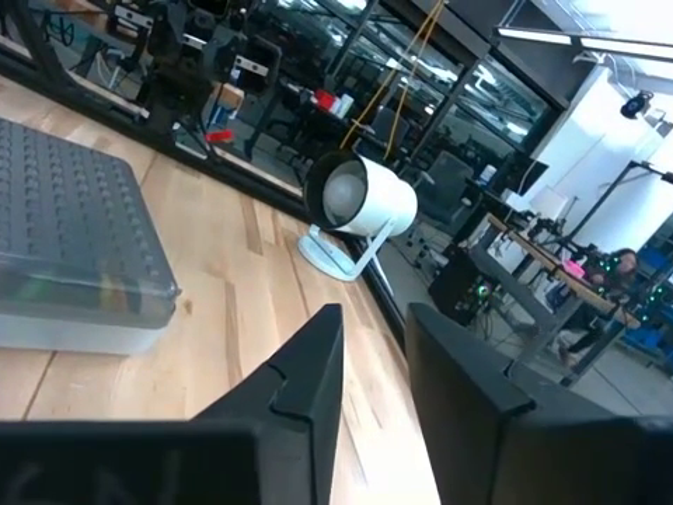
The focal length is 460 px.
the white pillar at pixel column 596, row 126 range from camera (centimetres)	452.2
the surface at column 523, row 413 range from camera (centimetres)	6.1
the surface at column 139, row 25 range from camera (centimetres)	50.1
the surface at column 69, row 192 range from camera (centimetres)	33.3
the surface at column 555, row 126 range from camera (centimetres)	461.5
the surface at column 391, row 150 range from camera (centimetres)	448.4
